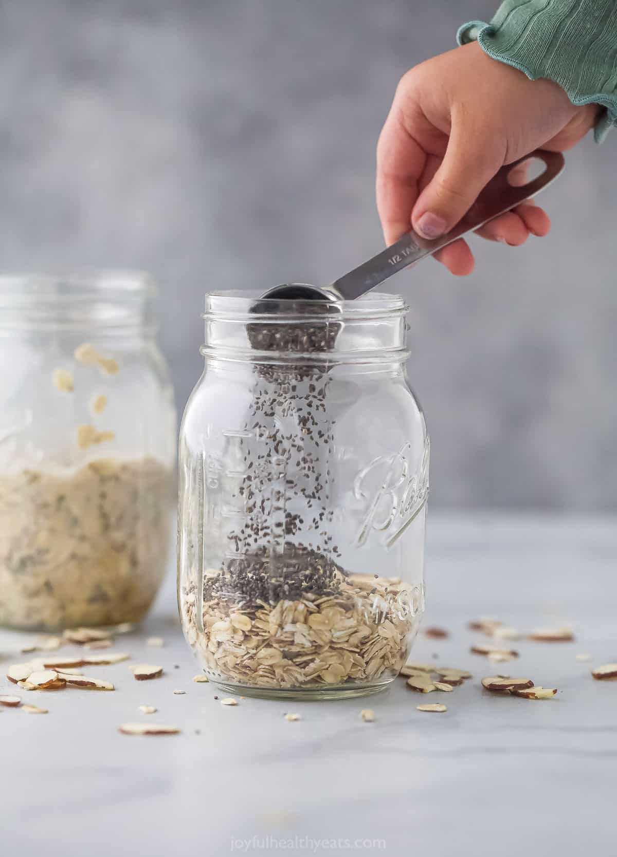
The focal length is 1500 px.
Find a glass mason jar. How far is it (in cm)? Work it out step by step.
Location: (301, 498)
Edge pixels: (301, 696), (308, 302)
Apparent size = √((308 - 301)² + (696 - 302)²) = 394 px
Real size ≈ 12.4 cm
Distance = focal length × real size / apparent size = 1500 × 12.4 / 394 = 47.2 cm
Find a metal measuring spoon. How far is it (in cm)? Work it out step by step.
Location: (425, 247)
Edge pixels: (256, 309), (565, 162)
Apparent size = √((565 - 256)² + (309 - 162)²) = 342 px
Real size ≈ 11.6 cm
Distance = focal length × real size / apparent size = 1500 × 11.6 / 342 = 50.9 cm
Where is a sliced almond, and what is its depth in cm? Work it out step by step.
Location: (147, 729)
Edge pixels: (119, 728), (179, 730)
Apparent size = √((179 - 119)² + (730 - 728)²) = 60 px
Real size ≈ 1.8 cm
Distance = focal length × real size / apparent size = 1500 × 1.8 / 60 = 45.0 cm
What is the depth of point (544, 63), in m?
0.48
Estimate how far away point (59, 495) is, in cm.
53.7
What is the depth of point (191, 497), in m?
0.49
